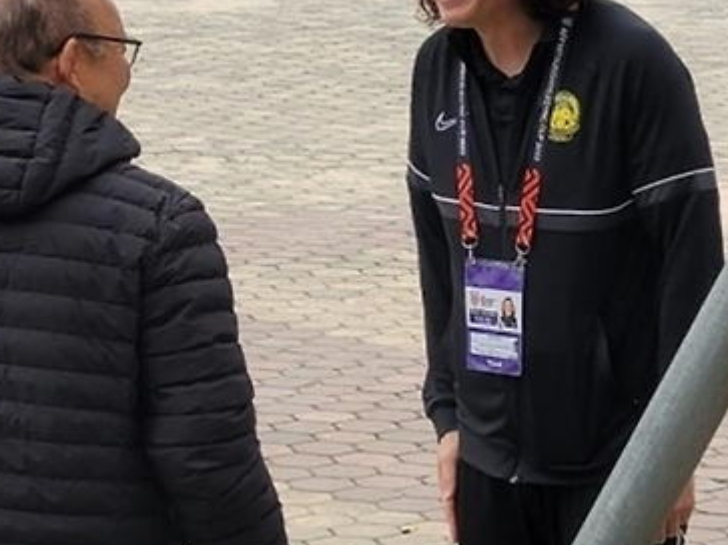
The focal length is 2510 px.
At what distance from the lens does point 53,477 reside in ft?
11.5

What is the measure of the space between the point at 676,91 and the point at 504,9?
0.31m

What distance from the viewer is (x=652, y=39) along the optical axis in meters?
4.01

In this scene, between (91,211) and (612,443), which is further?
(612,443)

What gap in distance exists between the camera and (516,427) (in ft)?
13.6

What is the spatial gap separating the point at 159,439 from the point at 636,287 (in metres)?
0.99

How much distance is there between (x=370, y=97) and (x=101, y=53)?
1031 cm

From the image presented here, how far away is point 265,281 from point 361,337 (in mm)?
890

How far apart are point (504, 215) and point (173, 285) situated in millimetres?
812

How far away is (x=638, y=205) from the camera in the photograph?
13.2 feet

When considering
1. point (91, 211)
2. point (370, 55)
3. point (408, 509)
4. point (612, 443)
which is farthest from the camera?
point (370, 55)

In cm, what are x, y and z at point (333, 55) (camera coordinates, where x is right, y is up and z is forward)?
(-18, 131, 1509)

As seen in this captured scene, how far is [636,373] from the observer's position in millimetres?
4120

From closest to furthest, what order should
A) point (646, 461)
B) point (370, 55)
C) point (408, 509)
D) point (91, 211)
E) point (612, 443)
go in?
point (646, 461) < point (91, 211) < point (612, 443) < point (408, 509) < point (370, 55)

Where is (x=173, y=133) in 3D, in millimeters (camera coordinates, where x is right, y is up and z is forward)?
(-969, 709, 12725)

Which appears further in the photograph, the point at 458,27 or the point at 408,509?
the point at 408,509

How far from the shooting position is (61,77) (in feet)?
11.6

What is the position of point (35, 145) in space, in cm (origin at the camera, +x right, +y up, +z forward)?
(-46, 18, 346)

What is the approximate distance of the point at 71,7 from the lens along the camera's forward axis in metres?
3.53

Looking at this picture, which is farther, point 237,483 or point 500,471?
point 500,471

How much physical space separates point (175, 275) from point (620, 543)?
87 centimetres

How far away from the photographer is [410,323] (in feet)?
30.3

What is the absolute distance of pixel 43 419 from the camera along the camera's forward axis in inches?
137
